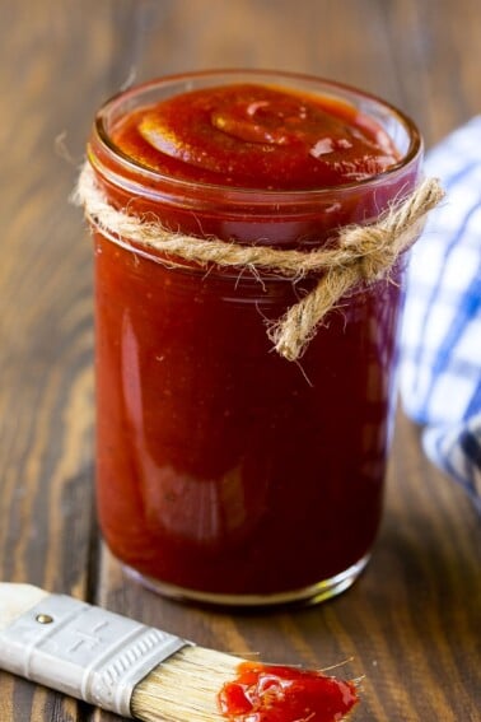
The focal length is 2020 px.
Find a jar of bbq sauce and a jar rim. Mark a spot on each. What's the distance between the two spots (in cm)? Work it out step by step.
Jar of bbq sauce: at (206, 350), depth ≈ 42.1 cm
Jar rim: at (225, 189), depth ≈ 40.5 cm
Difference across the image ≈ 3.3 cm
Depth difference = 42.1 − 40.5 = 1.6 cm
Straight-line distance = √(difference across the image² + depth difference²) = √(3.3² + 1.6²) = 3.7 cm
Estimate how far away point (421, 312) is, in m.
0.510
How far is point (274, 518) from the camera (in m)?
0.442
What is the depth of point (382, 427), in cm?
45.3
